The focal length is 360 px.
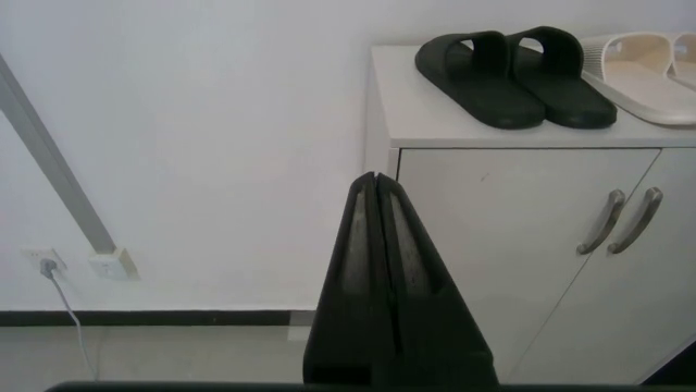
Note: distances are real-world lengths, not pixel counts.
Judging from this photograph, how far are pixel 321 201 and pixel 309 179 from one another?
5.7cm

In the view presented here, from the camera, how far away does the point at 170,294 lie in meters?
0.863

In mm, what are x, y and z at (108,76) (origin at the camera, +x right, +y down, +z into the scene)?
(-358, -184, 530)

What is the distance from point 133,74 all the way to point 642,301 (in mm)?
803

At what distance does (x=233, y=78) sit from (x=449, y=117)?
0.359 meters

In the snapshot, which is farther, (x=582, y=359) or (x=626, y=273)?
(x=582, y=359)

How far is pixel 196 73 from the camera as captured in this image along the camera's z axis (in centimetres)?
53.3

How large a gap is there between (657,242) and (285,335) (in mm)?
798

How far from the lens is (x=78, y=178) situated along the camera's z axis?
64.1 centimetres

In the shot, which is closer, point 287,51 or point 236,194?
point 287,51

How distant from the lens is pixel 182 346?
89.6cm

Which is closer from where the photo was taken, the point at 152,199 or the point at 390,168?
the point at 390,168

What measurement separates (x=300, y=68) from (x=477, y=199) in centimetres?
33.8

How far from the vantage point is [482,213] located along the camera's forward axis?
356 millimetres

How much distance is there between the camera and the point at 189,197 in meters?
0.676

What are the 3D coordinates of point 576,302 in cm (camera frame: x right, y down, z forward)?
(31.5, 14.0, 47.0)

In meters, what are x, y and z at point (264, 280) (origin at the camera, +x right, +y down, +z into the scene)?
(-0.190, 0.194, 0.839)

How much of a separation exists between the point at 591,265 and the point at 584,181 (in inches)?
5.71

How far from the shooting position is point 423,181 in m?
0.323

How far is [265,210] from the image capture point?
0.701 meters

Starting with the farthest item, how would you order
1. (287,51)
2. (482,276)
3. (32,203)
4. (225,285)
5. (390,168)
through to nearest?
(225,285) > (32,203) > (287,51) > (482,276) > (390,168)

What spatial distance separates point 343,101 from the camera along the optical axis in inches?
22.24

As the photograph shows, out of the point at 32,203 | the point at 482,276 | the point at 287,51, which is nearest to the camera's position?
the point at 482,276
